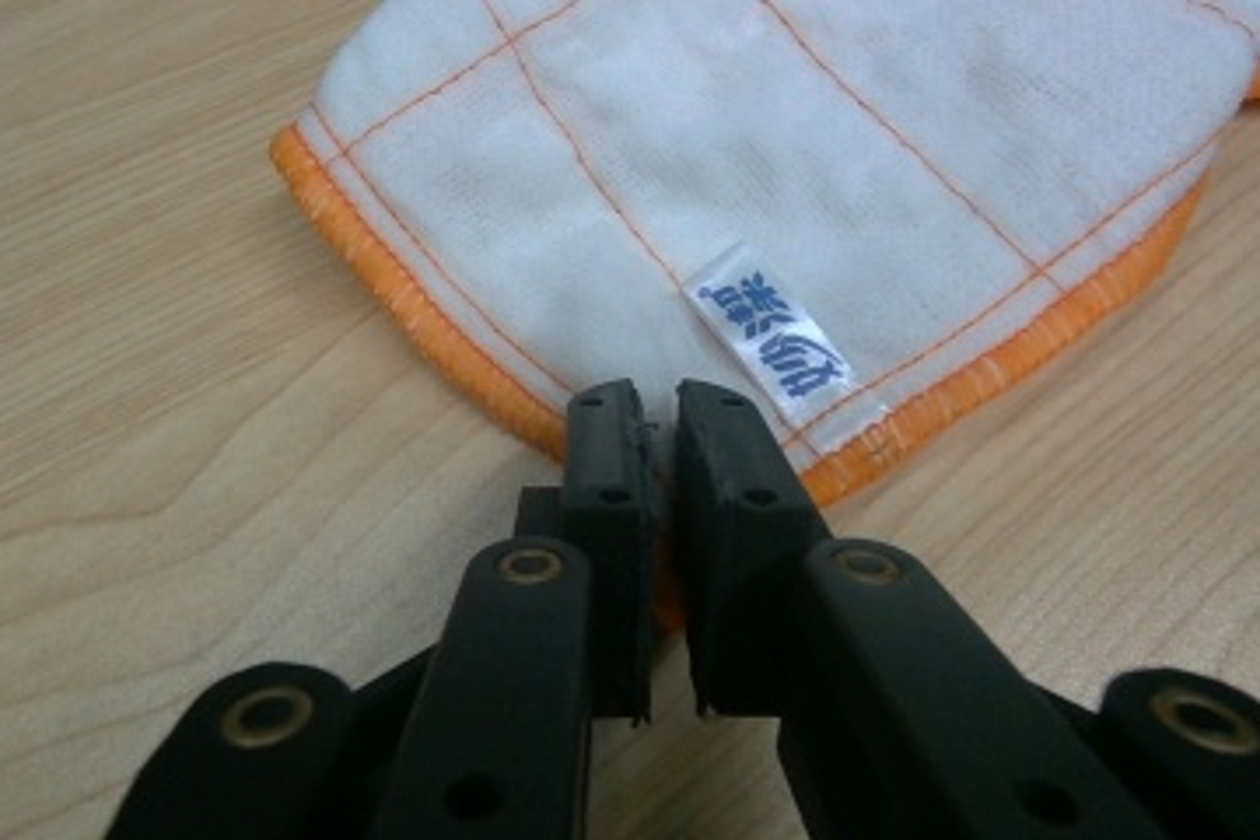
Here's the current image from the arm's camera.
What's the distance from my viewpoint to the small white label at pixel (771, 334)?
Roughly 4.1 in.
